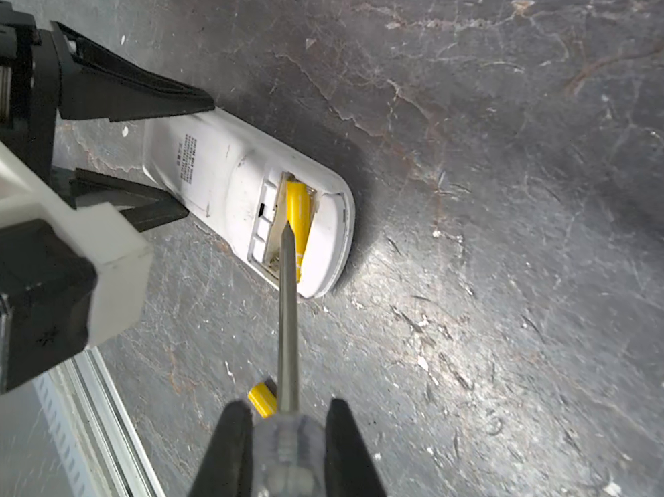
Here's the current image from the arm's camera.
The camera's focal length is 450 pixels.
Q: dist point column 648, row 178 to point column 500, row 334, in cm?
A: Roughly 6.5 centimeters
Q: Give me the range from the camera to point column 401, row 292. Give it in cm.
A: Roughly 19.0 centimeters
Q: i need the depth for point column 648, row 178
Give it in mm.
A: Roughly 138 millimeters
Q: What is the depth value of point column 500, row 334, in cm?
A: Roughly 17.0 centimeters
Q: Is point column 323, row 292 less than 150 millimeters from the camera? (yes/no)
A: No
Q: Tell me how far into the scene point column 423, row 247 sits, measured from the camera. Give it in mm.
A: Roughly 181 millimeters
